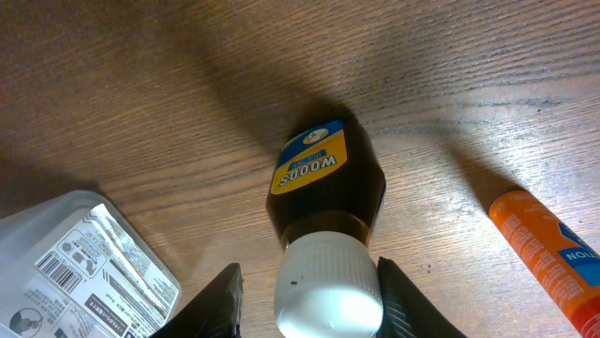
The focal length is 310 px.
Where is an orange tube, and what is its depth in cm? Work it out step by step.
Pixel: (561, 259)
Edge pixels: (536, 277), (583, 240)
Apparent size = √((583 - 536)² + (277 - 240)²) = 60 px
True size ≈ 2.8 cm
Depth = focal length · true size / apparent size = 310 · 2.8 / 60 = 14.5 cm
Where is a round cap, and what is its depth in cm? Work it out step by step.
Pixel: (328, 297)
Edge pixels: (277, 284), (378, 284)
Apparent size = 378 - 277 = 101 px
True size ≈ 2.7 cm
Depth = focal length · true size / apparent size = 310 · 2.7 / 101 = 8.3 cm
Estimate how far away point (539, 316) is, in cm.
23.7
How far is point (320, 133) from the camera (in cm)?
15.4
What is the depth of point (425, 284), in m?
0.228
